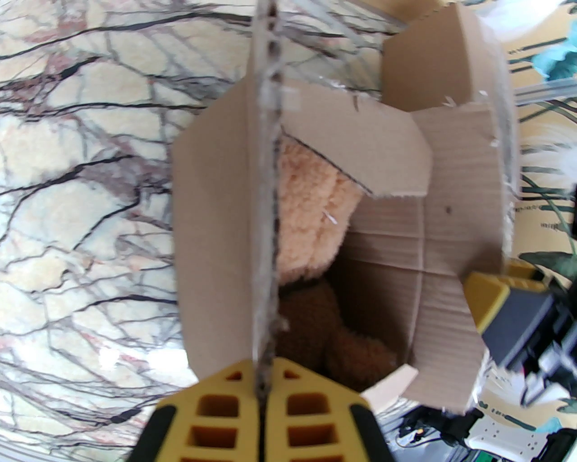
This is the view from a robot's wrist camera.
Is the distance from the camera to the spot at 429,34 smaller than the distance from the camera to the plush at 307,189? no
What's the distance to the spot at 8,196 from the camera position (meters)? That's 0.227 meters.
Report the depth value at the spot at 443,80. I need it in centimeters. About 25.6 centimeters.
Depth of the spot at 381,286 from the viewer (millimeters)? I'd say 226 millimeters.
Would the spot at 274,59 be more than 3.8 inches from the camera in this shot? no
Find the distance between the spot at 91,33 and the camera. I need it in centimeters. The camera is 24.4 centimeters from the spot at 91,33.
